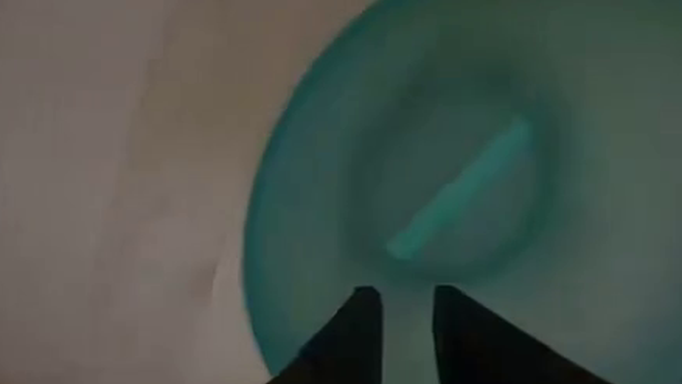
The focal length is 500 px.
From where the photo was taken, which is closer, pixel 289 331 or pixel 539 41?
pixel 539 41

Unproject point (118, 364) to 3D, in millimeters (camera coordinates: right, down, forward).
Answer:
(-91, 71, 207)

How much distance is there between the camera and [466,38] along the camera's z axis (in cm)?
18.2

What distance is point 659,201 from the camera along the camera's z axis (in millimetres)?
220

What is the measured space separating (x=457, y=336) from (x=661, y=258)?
0.655 feet

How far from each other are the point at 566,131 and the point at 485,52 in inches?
1.95

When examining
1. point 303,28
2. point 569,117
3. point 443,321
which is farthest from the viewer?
point 569,117

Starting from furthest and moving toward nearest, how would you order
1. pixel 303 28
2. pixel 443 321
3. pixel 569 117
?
pixel 569 117, pixel 303 28, pixel 443 321

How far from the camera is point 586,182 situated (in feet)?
0.688

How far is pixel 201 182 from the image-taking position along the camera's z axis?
0.187 metres

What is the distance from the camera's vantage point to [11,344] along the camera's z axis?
0.645 feet

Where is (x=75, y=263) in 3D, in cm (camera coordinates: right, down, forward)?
(-9.9, 2.7, 19.0)

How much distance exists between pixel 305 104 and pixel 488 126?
71mm

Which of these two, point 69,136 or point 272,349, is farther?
point 272,349

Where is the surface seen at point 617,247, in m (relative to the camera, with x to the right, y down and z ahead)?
(0.127, 0.026, 0.223)

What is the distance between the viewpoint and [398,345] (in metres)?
0.218

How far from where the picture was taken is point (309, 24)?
175 mm

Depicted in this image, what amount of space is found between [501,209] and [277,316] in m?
0.103

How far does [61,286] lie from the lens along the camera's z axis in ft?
0.631

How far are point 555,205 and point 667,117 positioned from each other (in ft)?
0.194

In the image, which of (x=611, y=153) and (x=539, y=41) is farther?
(x=611, y=153)

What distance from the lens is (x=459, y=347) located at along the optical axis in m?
0.081
